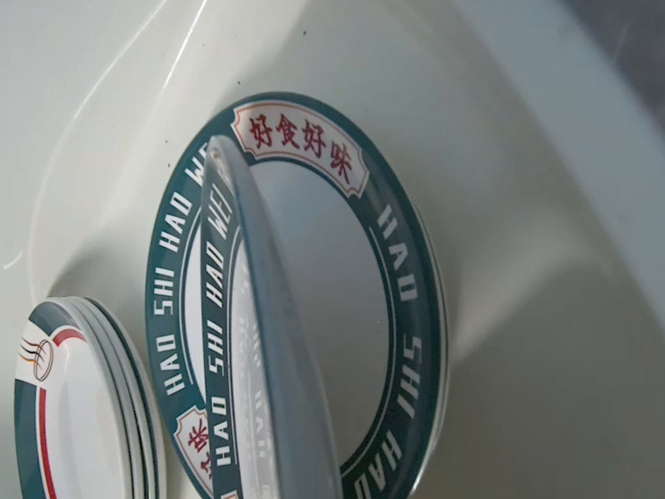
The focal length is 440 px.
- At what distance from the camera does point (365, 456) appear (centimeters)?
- 15.3 centimetres
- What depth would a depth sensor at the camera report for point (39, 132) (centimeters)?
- 26.1 centimetres
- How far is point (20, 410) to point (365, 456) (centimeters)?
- 33.6 centimetres
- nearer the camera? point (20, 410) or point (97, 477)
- point (97, 477)
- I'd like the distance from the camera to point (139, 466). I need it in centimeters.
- 23.8 centimetres
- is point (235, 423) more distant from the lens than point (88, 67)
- no
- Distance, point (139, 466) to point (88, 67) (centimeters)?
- 20.6 centimetres
